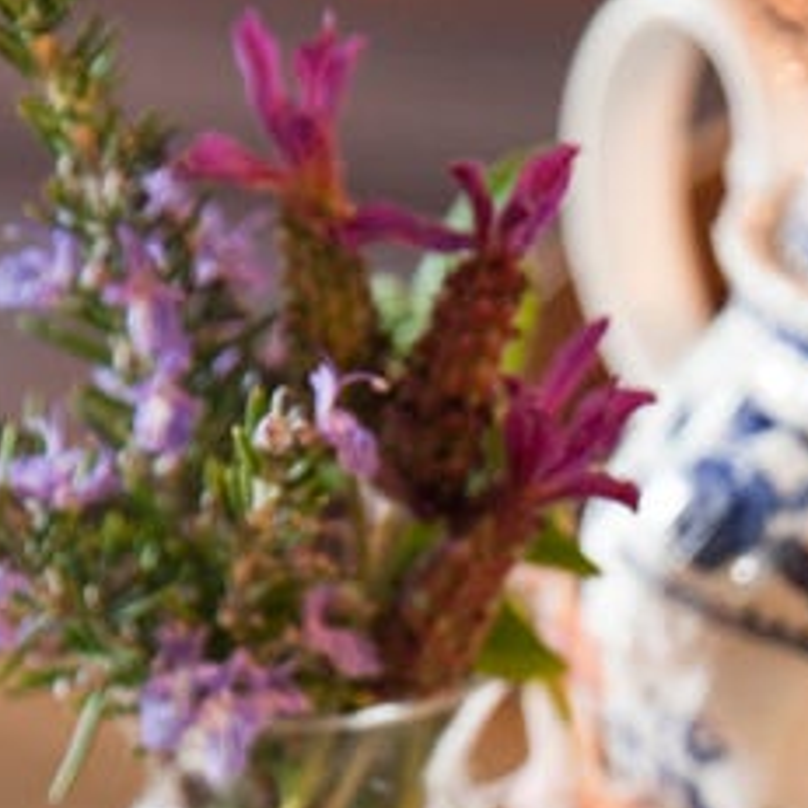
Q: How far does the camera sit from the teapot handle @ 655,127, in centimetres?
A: 79.8
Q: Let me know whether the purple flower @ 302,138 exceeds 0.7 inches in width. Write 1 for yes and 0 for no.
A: 1
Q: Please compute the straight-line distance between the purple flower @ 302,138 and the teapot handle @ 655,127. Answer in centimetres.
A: 15.5
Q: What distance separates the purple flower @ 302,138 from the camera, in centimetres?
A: 65.2
